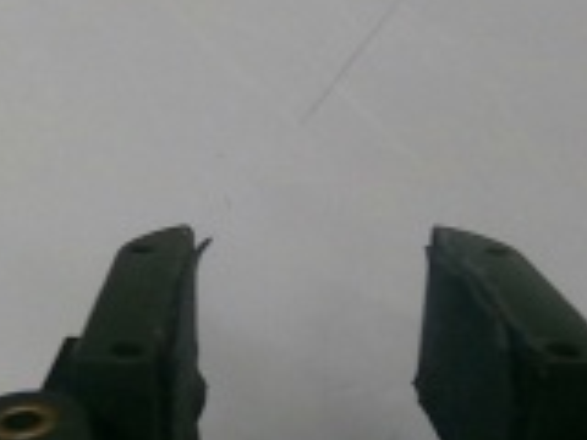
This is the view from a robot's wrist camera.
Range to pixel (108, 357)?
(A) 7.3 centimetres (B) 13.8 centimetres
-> (A)
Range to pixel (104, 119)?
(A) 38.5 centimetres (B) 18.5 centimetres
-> (B)
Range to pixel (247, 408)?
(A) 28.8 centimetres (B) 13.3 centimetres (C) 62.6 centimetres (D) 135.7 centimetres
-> (B)
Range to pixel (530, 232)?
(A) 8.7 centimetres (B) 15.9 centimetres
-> (B)
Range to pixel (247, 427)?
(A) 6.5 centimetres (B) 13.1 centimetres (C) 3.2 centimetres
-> (B)
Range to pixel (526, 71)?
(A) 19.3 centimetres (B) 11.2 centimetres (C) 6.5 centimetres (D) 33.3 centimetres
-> (A)
